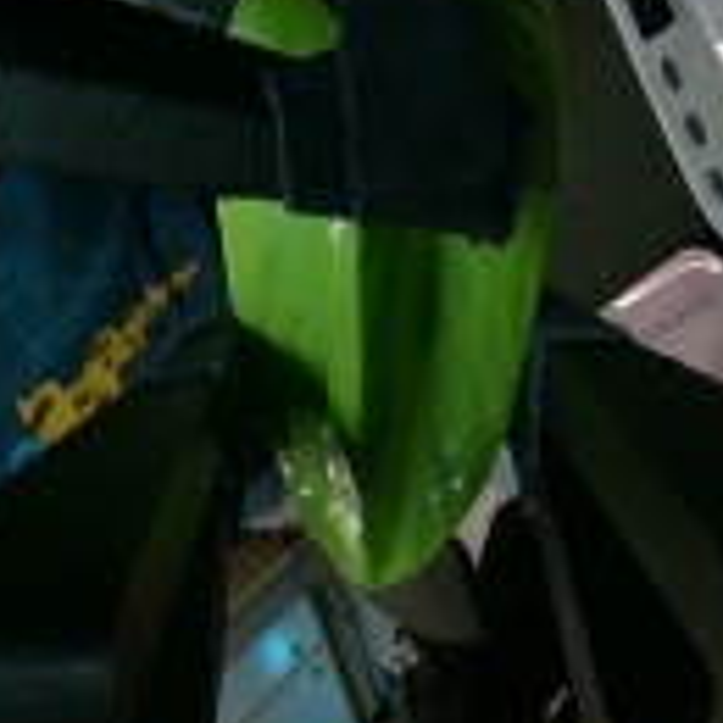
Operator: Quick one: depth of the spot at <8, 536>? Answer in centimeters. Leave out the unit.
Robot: 8.2
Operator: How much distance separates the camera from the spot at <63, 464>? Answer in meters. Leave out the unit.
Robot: 0.093
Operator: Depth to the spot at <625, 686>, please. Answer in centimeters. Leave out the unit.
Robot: 11.1
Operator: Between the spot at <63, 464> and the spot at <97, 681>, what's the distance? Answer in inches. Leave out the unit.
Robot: 1.0
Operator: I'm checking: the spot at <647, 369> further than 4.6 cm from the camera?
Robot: yes
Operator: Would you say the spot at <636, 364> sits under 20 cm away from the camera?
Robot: yes
